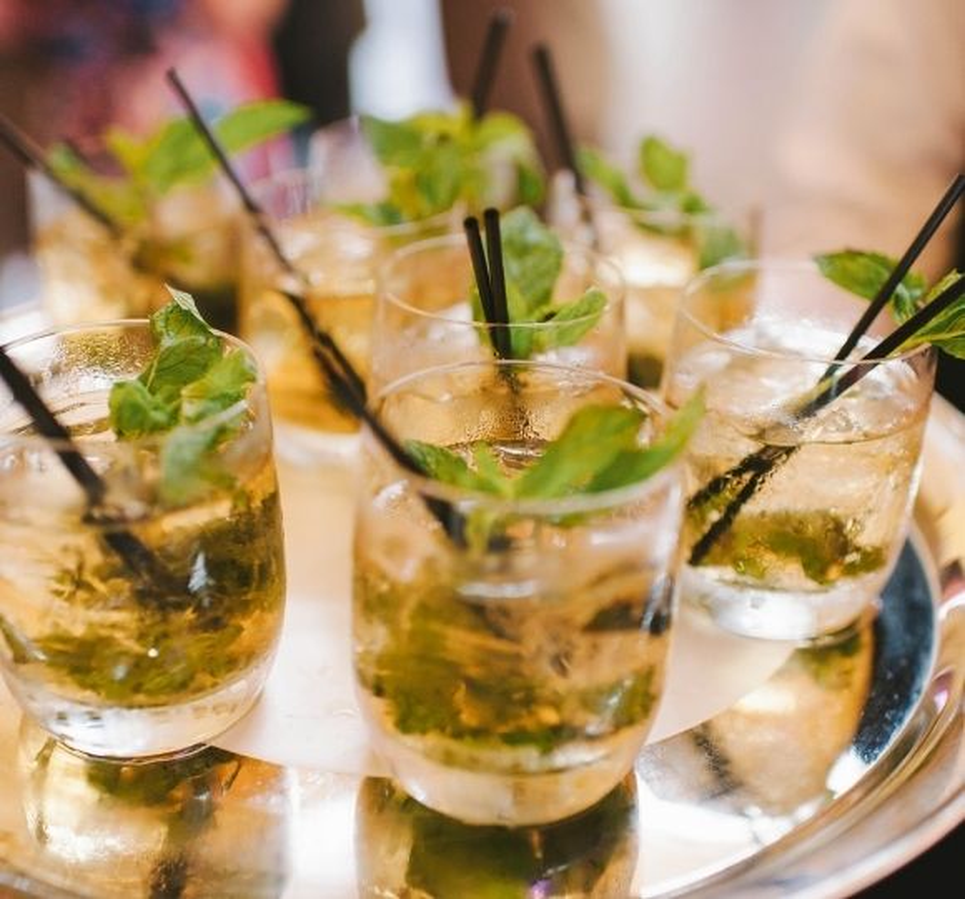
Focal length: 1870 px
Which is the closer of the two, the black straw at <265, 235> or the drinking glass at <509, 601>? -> the drinking glass
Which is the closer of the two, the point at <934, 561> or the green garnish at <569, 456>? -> the green garnish at <569, 456>
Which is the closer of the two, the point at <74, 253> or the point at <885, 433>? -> the point at <885, 433>
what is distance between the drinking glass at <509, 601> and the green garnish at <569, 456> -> 1.4 inches
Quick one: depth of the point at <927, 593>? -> 21.0 inches
